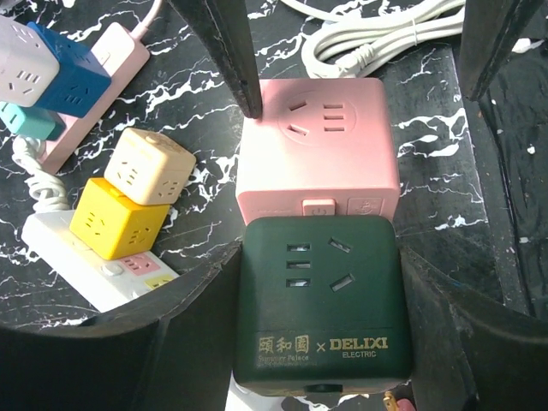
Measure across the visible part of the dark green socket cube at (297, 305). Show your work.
Actual size ~ 5.3 cm
Endpoints: (239, 307), (404, 304)
Size in the image = sqrt((404 - 239)**2 + (307 - 304)**2) = 165 px
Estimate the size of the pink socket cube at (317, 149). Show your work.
Actual size ~ 5.6 cm
Endpoints: (240, 152), (393, 147)
Size in the image = sqrt((393 - 240)**2 + (152 - 147)**2) = 153 px
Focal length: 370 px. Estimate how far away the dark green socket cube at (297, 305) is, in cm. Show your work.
Depth = focal length * actual size / size in the image = 370 * 5.3 / 165 = 11.9 cm
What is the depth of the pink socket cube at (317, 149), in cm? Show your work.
Depth = focal length * actual size / size in the image = 370 * 5.6 / 153 = 13.5 cm
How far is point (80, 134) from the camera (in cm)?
43.0
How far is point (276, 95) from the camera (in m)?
0.151
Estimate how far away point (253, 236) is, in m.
0.130
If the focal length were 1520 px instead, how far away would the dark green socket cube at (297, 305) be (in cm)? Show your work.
Depth = focal length * actual size / size in the image = 1520 * 5.3 / 165 = 48.8 cm
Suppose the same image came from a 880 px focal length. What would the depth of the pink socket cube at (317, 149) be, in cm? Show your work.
Depth = focal length * actual size / size in the image = 880 * 5.6 / 153 = 32.2 cm
